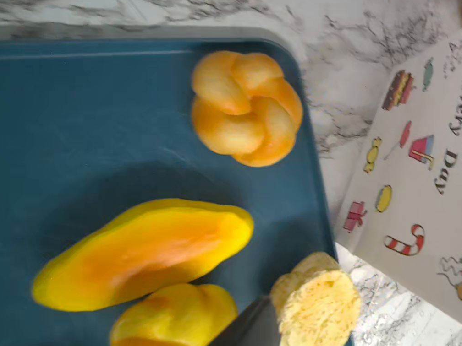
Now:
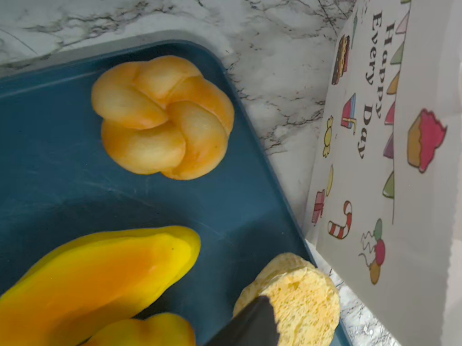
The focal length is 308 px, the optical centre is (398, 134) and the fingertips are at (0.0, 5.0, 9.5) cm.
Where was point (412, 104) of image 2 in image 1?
out of view
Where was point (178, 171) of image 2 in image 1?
[250, 158]
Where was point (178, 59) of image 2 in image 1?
[269, 58]
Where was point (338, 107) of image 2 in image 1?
[394, 134]
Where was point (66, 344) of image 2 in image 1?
[130, 295]
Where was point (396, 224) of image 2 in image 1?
out of view
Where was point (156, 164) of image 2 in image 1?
[236, 148]
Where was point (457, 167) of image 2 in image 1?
out of view
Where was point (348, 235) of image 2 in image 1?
[418, 254]
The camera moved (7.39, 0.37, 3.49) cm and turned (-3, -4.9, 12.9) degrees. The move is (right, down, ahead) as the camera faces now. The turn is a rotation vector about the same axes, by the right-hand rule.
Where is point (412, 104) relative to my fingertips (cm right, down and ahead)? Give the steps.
Match in image 1: out of view, so can't triangulate
Depth by eye ≈ 12.0 cm
Right of the camera = (x - centre x) * depth / focal length = (412 - 398) * 12.0 / 308 = 0.5 cm
Down from the camera = (y - centre y) * depth / focal length = (104 - 134) * 12.0 / 308 = -1.2 cm
Offset = (right, down, depth) - fingertips = (0.5, -1.2, 12.0) - (0.0, 5.0, 9.5) = (0.5, -6.2, 2.5) cm
If I closed now, would that point be between the fingertips? no
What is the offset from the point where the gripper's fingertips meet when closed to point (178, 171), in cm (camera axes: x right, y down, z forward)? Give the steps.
Match in image 1: (250, 158)
Lens distortion: small
With the camera's turn undone = (250, 158) rotated by (3, 4.9, -12.9) degrees = (289, 170)
Parallax in x = 289 - 178 = 111 px
Pixels from centre = 289 - 398 = -109 px
Depth = (focal length * move right - pixels from centre * move ahead) / parallax = (308 * 7.39 - (-109) * 3.49) / 111 = (2276.12 - (-380.41)) / 111 = 2656.53 / 111 = 23.9 cm
Right of the camera ≈ -17.1 cm
Down from the camera ≈ 2.7 cm
Offset = (right, down, depth) - fingertips = (-17.1, 2.7, 23.9) - (0.0, 5.0, 9.5) = (-17.1, -2.3, 14.4) cm
If I closed now, would that point be between the fingertips? no
